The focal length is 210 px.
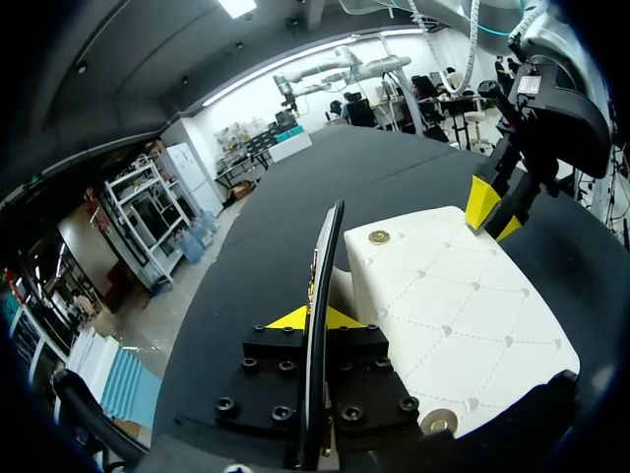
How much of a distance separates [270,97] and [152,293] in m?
5.375

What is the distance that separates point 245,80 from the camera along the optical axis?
440.1 centimetres

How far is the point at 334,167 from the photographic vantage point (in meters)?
0.682

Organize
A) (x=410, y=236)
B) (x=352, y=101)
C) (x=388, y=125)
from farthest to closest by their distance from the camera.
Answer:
(x=388, y=125)
(x=352, y=101)
(x=410, y=236)

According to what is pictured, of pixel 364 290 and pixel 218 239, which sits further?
pixel 218 239

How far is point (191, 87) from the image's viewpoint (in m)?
3.870

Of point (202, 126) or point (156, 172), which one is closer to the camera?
point (156, 172)

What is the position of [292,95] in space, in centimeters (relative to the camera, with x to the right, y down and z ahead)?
(-18.1, -114.3, 143.2)

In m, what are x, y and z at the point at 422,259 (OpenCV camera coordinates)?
(0.080, 0.019, 0.139)

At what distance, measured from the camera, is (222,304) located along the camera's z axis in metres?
0.318

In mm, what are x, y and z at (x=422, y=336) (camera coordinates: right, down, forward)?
(58, 55, 92)

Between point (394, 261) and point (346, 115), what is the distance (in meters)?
4.869

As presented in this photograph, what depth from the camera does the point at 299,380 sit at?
61 mm

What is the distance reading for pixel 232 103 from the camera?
4.642 m

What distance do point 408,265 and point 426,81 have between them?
2.564 meters

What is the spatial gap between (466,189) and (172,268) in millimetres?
3855

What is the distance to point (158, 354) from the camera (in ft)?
4.733

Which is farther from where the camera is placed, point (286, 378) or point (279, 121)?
point (279, 121)

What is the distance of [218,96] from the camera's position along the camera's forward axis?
446.6cm

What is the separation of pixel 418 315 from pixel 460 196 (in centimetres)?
26.8

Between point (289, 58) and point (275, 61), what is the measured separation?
40.9 cm

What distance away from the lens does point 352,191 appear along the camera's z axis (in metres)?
0.456

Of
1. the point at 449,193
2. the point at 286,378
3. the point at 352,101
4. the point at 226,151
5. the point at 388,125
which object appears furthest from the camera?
the point at 226,151
